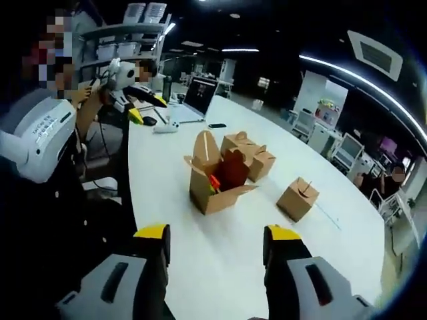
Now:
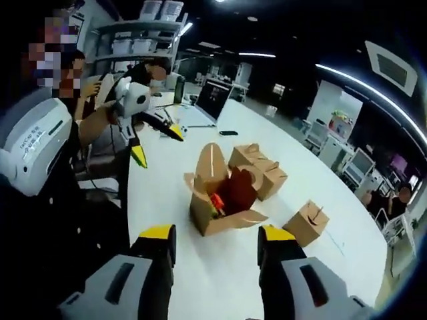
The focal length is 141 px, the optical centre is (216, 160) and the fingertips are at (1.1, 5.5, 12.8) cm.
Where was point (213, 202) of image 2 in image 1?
[210, 182]
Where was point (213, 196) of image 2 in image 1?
[210, 177]
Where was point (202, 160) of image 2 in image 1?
[197, 145]
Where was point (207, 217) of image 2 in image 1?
[206, 195]
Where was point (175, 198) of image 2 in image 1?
[175, 184]
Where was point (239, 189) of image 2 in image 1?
[232, 170]
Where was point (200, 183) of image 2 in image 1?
[198, 162]
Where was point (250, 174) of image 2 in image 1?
[241, 154]
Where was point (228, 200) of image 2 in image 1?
[223, 180]
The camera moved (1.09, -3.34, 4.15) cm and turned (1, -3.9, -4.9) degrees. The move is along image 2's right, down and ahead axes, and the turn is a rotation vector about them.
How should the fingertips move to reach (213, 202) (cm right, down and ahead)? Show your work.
Same point in image 1: (210, 182)
Lens distortion: small
Without the rotation = (210, 182) rotated by (-1, 3.9, 4.9) degrees = (218, 184)
Shift in y = 184 - 202 = -18 px
Pixels from centre = 184 - 160 = 24 px
Depth = (focal length * move down - pixels from centre * move ahead) / shift = (141 * (-3.34) - 24 * 4.15) / (-18) = (-470.94 - 99.6) / (-18) = -570.54 / (-18) = 31.7 cm
Right of the camera ~ -0.8 cm
Down from the camera ~ 9.6 cm
Offset = (right, down, depth) - fingertips = (-0.8, 9.6, 31.7) - (1.1, 5.5, 12.8) = (-1.9, 4.1, 18.9) cm
Would the fingertips close on that exact spot? no
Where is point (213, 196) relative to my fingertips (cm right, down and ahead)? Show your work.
Same point in image 1: (210, 177)
Lens distortion: small
Without the rotation = (210, 177) rotated by (-1, 3.9, 4.9) degrees = (218, 179)
Shift in y = 179 - 196 = -17 px
Pixels from centre = 179 - 160 = 19 px
Depth = (focal length * move down - pixels from centre * move ahead) / shift = (141 * (-3.34) - 19 * 4.15) / (-17) = (-470.94 - 78.85) / (-17) = -549.79 / (-17) = 32.3 cm
Right of the camera ~ -0.8 cm
Down from the camera ~ 8.4 cm
Offset = (right, down, depth) - fingertips = (-0.8, 8.4, 32.3) - (1.1, 5.5, 12.8) = (-1.9, 2.9, 19.5) cm
Would the fingertips close on that exact spot? no
